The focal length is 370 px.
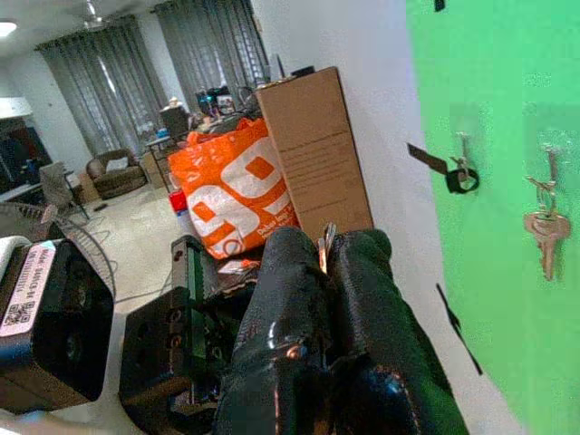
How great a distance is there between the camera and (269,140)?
0.911 m

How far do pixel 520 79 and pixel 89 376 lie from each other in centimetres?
27.7

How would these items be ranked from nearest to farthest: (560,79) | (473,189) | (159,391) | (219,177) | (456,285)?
(159,391)
(560,79)
(473,189)
(456,285)
(219,177)

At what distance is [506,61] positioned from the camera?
238 mm

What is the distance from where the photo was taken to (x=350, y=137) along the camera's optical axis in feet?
2.562

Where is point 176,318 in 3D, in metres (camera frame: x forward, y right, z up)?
(0.138, -0.042, -0.040)

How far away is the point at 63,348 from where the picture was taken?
0.104 metres

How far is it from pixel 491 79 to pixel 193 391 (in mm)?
274

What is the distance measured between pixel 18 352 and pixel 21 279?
0.89 inches

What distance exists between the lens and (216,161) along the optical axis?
917mm

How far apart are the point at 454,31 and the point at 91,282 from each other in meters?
0.311

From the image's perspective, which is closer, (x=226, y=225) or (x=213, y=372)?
(x=213, y=372)

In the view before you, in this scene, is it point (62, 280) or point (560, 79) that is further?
point (560, 79)

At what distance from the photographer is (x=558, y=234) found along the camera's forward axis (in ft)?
0.757

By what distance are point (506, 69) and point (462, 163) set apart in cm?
9.7

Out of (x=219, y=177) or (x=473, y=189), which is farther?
(x=219, y=177)

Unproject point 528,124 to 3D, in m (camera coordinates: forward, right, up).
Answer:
(0.233, 0.158, 0.058)

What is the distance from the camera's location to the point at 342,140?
2.566 feet

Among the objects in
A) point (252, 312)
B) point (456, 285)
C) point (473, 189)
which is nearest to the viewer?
point (252, 312)

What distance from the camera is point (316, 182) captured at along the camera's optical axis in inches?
31.86

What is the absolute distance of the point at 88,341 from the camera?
0.382 ft

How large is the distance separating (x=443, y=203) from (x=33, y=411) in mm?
396

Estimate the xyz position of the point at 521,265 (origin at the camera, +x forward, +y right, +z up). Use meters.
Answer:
(0.284, 0.186, -0.040)
